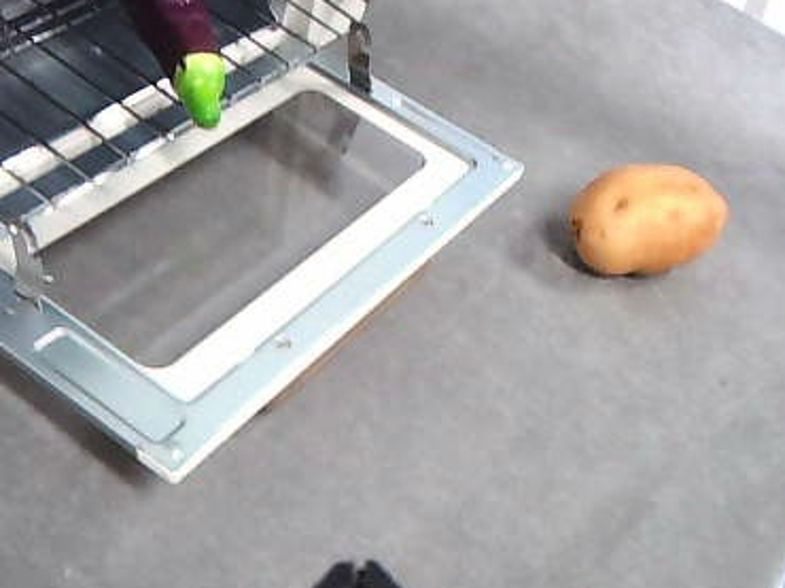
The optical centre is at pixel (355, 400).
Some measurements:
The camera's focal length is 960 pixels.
If the camera's axes are x right, y down, z forward, what are the coordinates of the potato relative to the camera, in m? -> [0.161, -0.101, 0.539]
